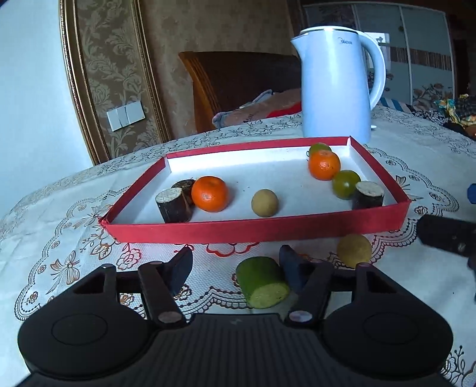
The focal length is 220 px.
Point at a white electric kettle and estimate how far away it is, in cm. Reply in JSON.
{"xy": [337, 83], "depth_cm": 33.3}
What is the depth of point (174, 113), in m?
1.106
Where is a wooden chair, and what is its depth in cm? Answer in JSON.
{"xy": [238, 86], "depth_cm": 131.6}
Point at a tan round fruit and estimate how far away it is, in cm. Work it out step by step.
Location: (264, 202)
Endpoints: (250, 203), (279, 203)
Size in the image = 279 - 250 = 29 px
Actual size ≈ 2.9 cm
Distance from the camera = focal length · actual size / size in the image = 220 · 2.9 / 29 = 22.0 cm
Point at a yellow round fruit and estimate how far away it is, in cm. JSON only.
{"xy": [354, 250], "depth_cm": 15.1}
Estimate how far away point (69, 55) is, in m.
0.540
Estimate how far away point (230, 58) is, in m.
1.288
